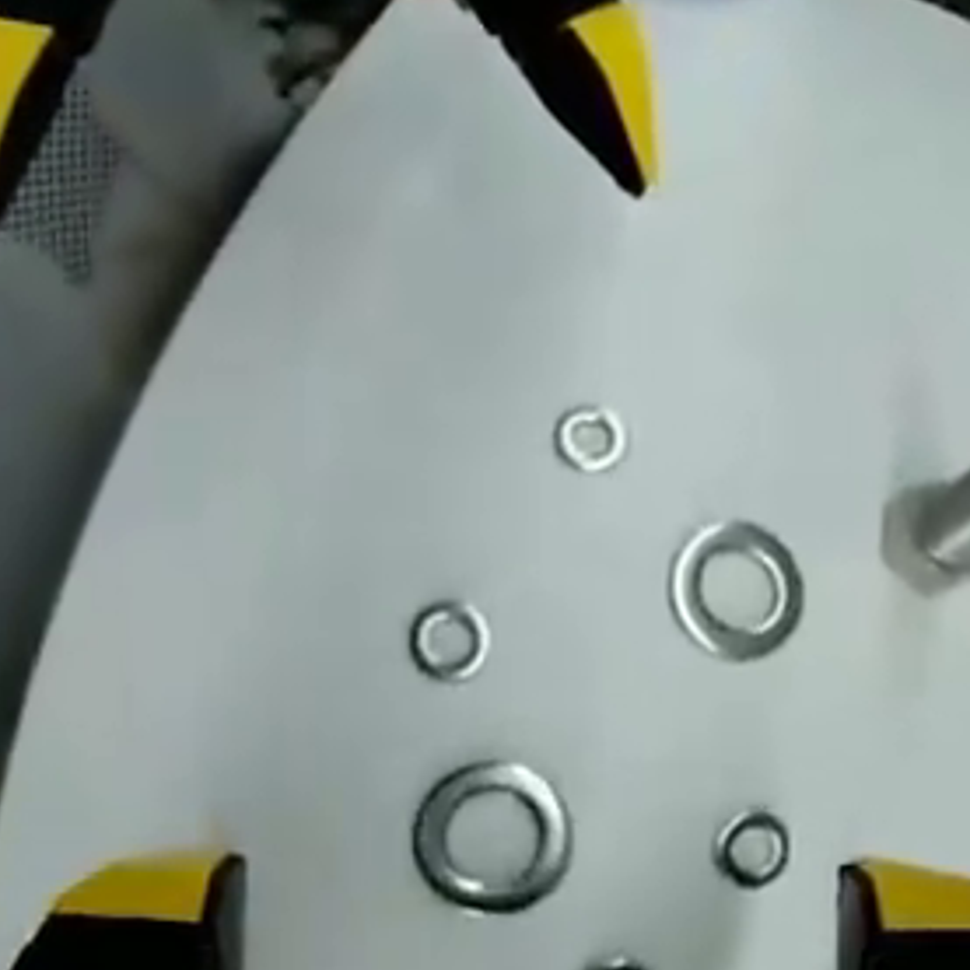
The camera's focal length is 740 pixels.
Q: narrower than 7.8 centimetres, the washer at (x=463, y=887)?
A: yes
